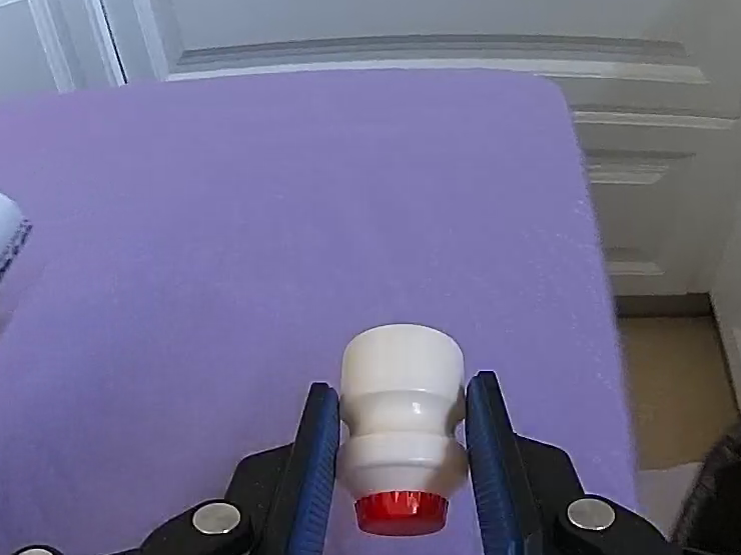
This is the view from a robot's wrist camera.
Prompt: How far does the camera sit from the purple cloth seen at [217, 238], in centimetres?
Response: 25.5 centimetres

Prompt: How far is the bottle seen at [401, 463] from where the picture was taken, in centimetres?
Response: 10.7 centimetres

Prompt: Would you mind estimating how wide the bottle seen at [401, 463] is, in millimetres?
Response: 20 millimetres

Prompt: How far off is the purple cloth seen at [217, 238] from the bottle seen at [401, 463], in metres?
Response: 0.173 metres

